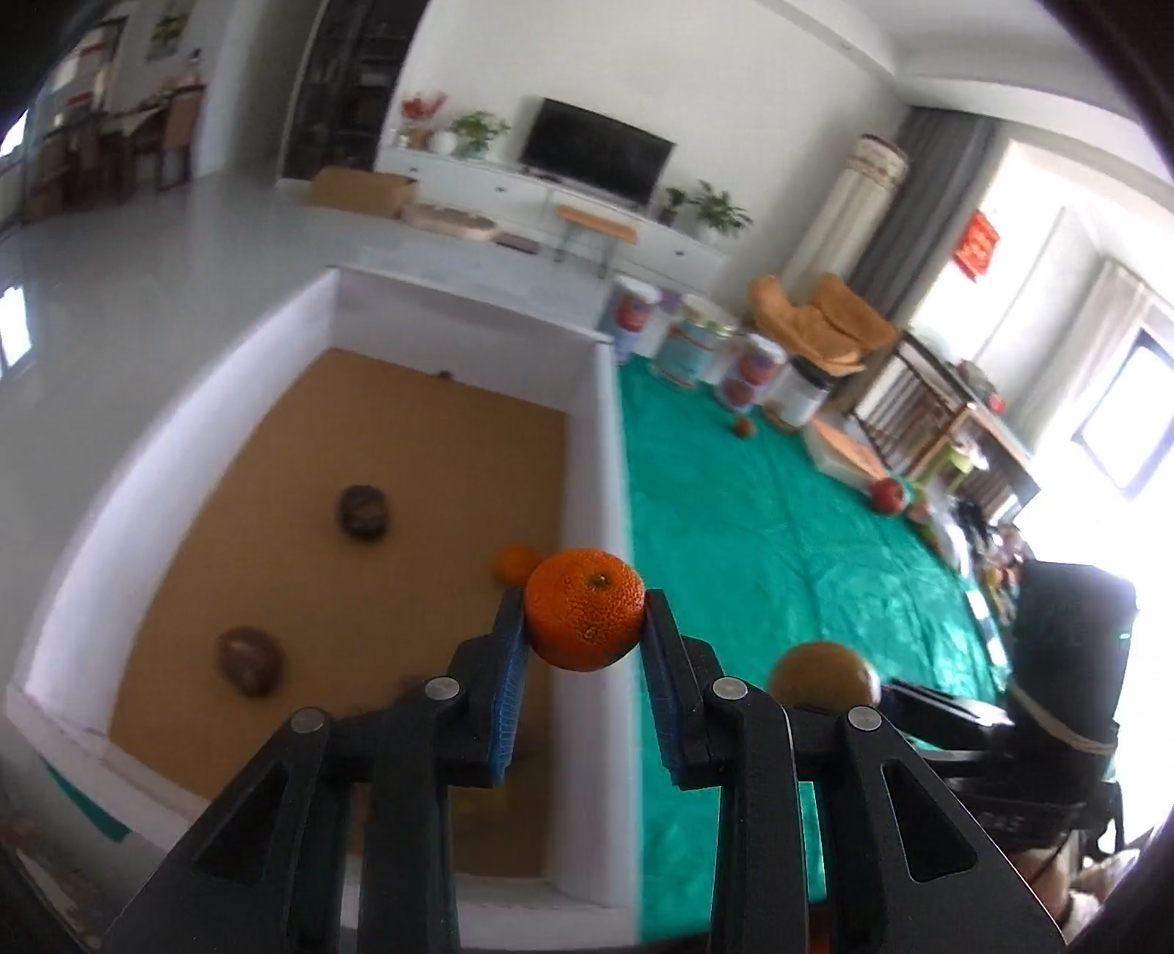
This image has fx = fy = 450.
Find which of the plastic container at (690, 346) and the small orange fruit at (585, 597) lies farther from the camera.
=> plastic container
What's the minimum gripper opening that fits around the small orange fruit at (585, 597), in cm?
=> 2.9
